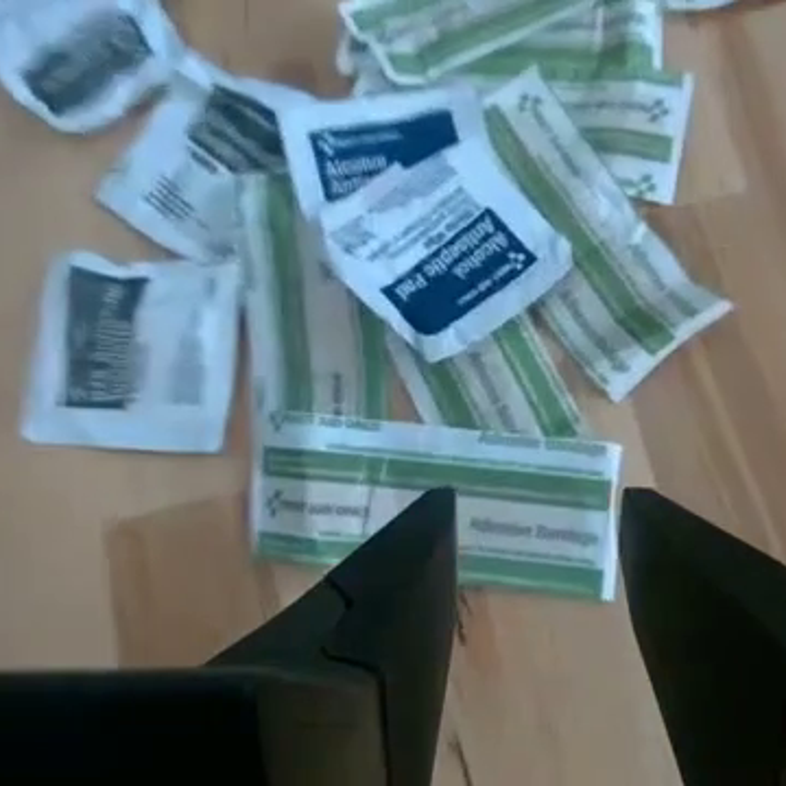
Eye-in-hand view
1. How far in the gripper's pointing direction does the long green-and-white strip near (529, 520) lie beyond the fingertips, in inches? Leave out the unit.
1.7
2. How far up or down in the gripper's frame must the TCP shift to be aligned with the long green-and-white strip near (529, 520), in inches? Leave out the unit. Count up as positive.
-1.1
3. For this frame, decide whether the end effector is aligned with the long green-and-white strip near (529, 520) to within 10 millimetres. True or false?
false
